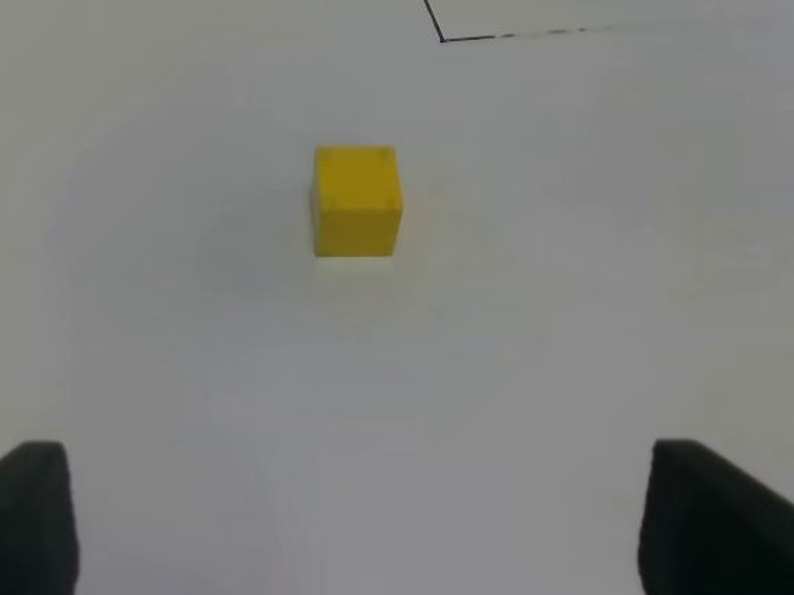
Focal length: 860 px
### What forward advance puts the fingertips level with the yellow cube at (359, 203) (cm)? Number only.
28.6

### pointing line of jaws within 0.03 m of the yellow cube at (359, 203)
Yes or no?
No.

